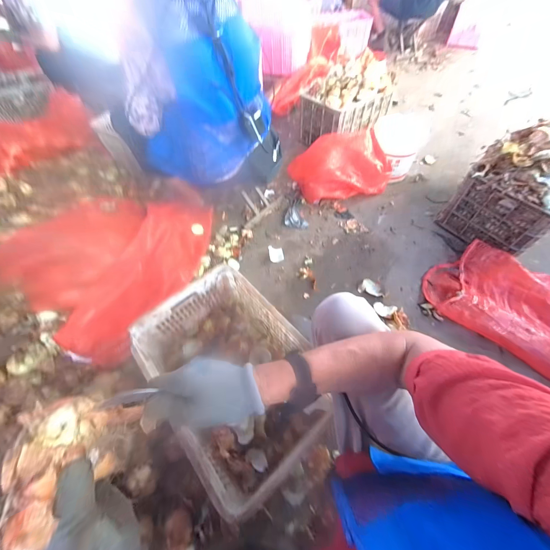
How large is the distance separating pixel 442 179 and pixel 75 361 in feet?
5.97

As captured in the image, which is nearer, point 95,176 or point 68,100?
point 95,176

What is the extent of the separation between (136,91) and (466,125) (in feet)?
6.35

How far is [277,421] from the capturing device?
677 millimetres

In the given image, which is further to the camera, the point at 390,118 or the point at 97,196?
the point at 390,118

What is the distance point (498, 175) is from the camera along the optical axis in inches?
35.39

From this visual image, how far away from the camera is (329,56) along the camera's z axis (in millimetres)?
1991

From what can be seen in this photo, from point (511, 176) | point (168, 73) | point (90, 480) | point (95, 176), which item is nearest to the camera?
point (90, 480)

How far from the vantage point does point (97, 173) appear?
1278 mm

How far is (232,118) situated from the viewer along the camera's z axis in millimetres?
832

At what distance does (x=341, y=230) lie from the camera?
45.94 inches

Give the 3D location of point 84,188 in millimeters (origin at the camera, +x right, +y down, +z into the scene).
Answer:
(-927, -418, 1189)

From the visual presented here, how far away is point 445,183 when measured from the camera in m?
1.29

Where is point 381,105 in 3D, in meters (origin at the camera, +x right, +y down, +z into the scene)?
(0.616, -0.981, 1.414)

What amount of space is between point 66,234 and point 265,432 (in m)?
0.89

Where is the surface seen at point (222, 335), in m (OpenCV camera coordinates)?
(-0.171, 0.198, 0.801)

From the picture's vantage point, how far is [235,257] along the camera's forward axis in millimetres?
1088

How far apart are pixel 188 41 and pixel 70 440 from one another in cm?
90.7

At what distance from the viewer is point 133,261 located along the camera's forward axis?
0.94 m

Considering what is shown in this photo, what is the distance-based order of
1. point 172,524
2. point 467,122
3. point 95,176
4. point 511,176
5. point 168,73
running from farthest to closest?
1. point 467,122
2. point 95,176
3. point 511,176
4. point 168,73
5. point 172,524

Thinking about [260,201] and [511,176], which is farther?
[260,201]

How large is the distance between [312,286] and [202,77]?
78.3 cm

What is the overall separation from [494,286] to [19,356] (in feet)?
5.64
